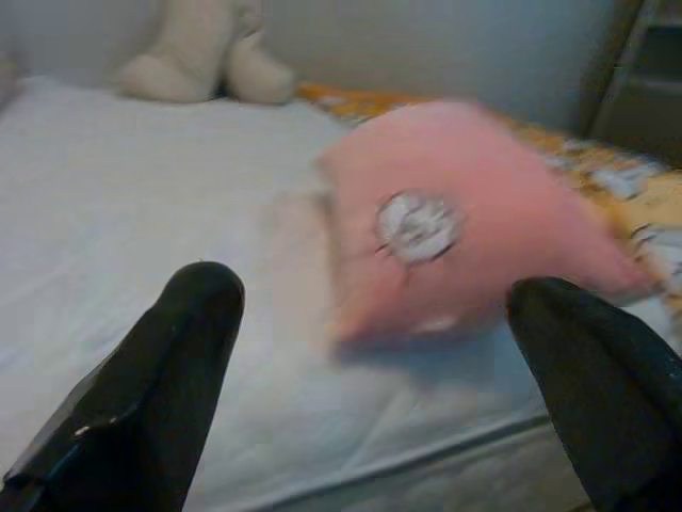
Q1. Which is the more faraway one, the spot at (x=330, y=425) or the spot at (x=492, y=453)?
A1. The spot at (x=492, y=453).

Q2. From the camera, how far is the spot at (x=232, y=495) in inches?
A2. About 12.5 inches.

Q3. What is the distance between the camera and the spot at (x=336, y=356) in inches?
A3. About 15.2 inches.

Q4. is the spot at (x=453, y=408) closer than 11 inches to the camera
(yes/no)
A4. No.

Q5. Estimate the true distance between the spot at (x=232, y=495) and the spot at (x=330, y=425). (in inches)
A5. About 3.5 inches.

